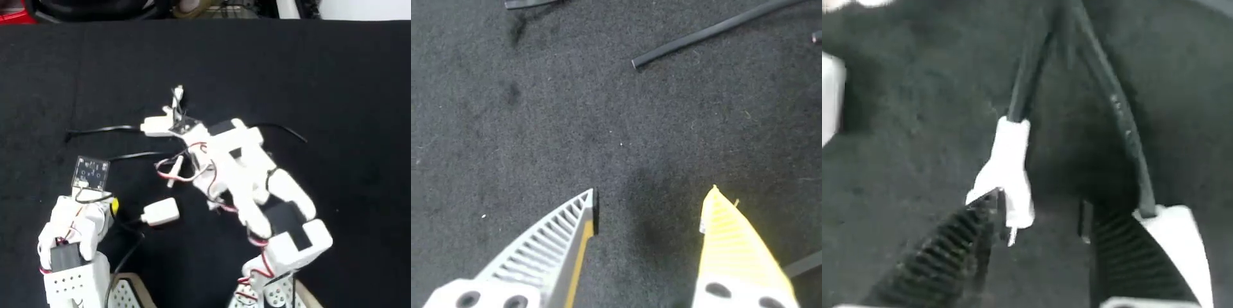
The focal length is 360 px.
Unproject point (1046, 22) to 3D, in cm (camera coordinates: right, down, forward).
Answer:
(0.5, -3.7, 10.0)

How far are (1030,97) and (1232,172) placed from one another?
0.074m

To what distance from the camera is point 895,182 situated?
141mm

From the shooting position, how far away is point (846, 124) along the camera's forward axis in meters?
0.127

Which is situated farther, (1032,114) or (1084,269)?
(1084,269)

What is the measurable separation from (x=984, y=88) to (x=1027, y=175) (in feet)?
0.119

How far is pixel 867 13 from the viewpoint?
10.4 cm

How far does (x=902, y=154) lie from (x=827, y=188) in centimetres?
4.1

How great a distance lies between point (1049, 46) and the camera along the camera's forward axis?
4.08 inches

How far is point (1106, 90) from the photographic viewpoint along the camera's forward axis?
4.29 inches

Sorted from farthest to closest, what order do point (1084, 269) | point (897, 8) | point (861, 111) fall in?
point (1084, 269) > point (861, 111) > point (897, 8)

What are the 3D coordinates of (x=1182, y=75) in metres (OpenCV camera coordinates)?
(0.045, -0.023, 0.105)

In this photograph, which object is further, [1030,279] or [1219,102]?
[1030,279]

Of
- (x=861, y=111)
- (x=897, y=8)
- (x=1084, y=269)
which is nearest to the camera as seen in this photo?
(x=897, y=8)

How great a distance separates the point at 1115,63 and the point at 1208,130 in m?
0.039

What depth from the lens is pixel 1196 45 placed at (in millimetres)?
99

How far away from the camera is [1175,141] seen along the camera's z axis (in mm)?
118

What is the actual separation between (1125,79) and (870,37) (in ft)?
0.254

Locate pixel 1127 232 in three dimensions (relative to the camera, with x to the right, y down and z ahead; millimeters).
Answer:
(30, 23, 106)

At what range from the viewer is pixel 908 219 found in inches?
6.04

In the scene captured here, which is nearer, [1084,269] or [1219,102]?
[1219,102]

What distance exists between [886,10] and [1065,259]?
11.8 cm

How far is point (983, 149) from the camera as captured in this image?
0.127m
